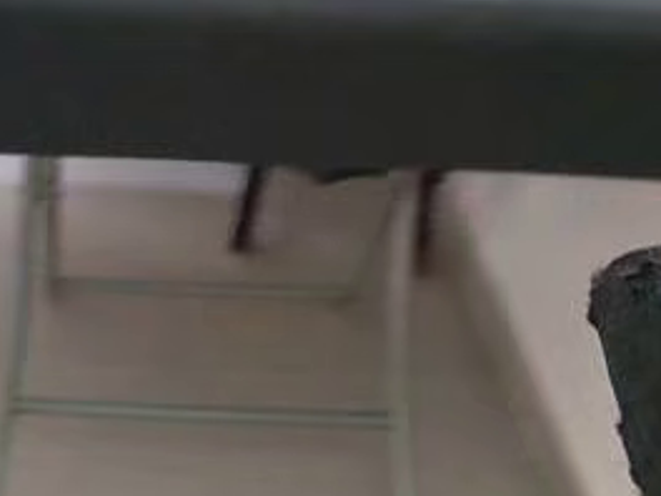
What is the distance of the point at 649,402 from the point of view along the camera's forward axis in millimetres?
97

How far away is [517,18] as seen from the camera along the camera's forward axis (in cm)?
52.2

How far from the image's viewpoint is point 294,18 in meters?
0.498

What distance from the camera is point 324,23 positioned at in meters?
0.501

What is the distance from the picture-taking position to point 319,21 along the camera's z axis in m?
0.500

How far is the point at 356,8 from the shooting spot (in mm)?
503
